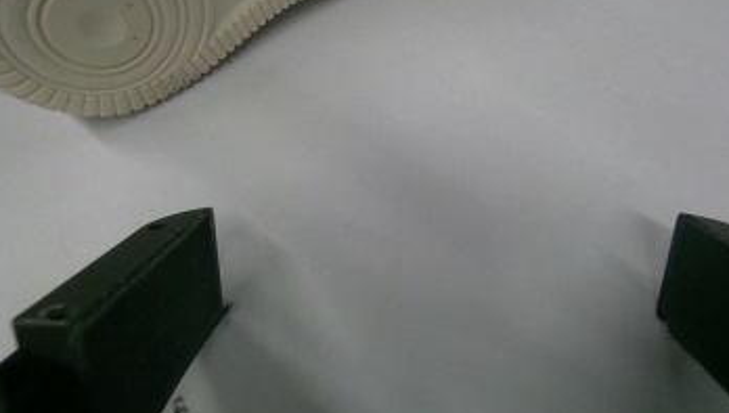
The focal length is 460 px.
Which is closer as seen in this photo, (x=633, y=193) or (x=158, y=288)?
(x=158, y=288)

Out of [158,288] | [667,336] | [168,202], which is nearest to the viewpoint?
[158,288]

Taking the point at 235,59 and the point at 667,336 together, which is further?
the point at 235,59

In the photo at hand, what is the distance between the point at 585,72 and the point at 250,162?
0.093 m

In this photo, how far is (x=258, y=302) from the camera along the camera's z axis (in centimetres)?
10.0

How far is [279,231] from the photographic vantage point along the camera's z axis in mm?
107

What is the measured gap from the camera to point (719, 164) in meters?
0.106

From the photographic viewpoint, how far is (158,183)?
114mm

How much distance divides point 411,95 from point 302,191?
39mm

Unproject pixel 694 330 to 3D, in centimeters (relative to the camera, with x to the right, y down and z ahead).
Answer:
(5.5, 2.1, 7.3)

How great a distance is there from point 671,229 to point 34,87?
148mm

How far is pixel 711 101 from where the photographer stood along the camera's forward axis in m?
0.113

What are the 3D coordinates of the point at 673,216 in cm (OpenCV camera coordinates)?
(7.2, 0.2, 10.2)

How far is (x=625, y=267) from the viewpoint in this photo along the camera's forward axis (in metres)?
0.097

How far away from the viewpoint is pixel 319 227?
0.351ft

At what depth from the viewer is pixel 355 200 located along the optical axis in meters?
0.109

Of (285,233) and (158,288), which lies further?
(285,233)

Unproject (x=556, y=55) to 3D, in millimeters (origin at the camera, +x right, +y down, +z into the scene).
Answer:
(54, -42, 123)

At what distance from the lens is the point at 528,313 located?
9.5 centimetres

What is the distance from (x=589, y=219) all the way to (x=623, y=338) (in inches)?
1.05

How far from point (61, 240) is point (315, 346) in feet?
0.210

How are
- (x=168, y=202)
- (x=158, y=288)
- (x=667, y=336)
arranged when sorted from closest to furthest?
(x=158, y=288)
(x=667, y=336)
(x=168, y=202)
